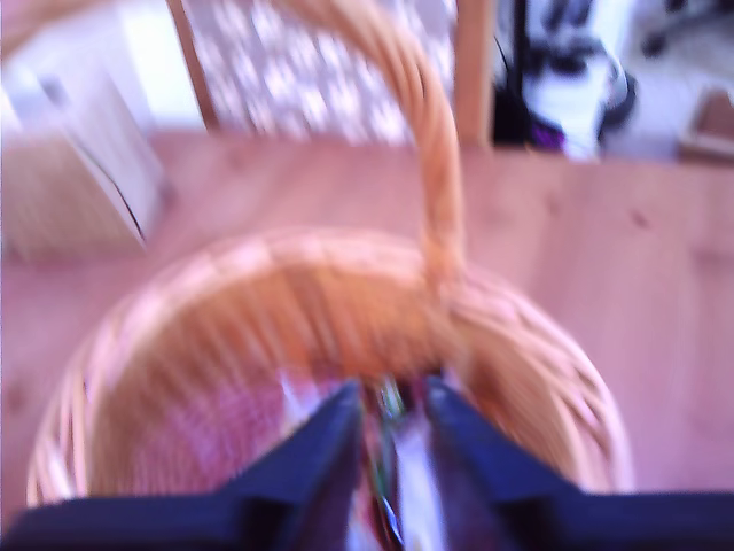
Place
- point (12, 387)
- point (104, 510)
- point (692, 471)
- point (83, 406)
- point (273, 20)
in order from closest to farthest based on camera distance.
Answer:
point (104, 510) < point (83, 406) < point (692, 471) < point (12, 387) < point (273, 20)

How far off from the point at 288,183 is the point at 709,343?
0.342 metres

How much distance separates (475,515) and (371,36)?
0.464 feet

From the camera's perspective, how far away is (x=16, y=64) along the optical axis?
1.329ft

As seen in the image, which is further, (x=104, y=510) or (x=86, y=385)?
(x=86, y=385)

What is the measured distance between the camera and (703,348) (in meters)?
0.320

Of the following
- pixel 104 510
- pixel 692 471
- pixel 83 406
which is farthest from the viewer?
pixel 692 471

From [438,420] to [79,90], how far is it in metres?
0.427

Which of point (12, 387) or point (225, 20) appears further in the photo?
point (225, 20)

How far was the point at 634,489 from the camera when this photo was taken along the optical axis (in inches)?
10.94

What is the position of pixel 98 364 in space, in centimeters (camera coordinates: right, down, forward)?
(-12.4, 3.7, 23.4)

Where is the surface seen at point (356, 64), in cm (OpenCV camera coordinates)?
(-1.8, -21.1, 50.6)

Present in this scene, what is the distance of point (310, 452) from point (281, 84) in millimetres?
525

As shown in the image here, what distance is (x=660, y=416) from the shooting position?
0.981 ft

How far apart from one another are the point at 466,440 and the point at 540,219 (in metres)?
0.330

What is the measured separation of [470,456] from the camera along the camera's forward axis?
0.297 feet

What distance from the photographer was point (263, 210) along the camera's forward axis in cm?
44.8

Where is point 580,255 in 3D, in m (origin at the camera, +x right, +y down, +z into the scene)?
(0.148, -0.019, 0.373)

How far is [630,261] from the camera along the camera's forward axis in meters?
0.364

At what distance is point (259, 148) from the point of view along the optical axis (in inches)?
19.74

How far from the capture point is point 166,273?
1.376ft

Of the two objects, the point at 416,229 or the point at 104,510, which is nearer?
the point at 104,510

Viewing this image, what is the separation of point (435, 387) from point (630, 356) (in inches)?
9.66
